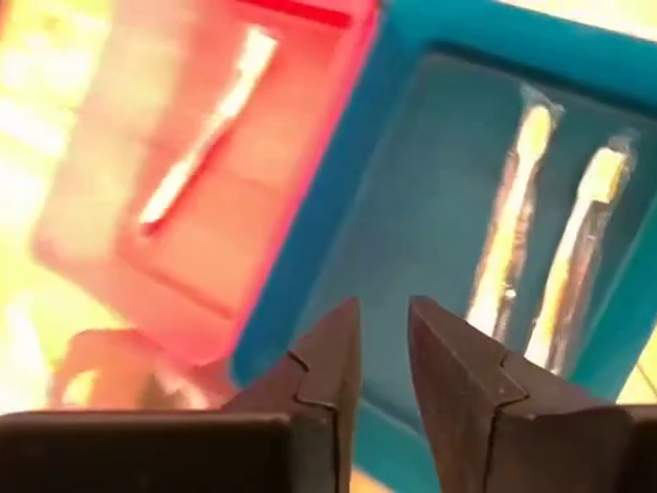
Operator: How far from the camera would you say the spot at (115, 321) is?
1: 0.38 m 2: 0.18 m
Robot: 1
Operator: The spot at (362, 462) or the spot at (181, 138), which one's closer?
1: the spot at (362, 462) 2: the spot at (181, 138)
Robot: 1
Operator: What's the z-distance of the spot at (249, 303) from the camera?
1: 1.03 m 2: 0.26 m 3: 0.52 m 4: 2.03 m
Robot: 2
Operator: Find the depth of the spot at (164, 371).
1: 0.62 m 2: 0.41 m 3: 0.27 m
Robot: 3
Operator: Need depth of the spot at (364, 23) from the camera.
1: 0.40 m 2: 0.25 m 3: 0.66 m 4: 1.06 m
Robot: 2
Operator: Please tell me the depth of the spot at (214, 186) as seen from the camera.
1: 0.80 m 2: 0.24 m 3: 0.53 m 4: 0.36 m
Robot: 4
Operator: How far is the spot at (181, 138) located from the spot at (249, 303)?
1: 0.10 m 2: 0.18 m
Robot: 2
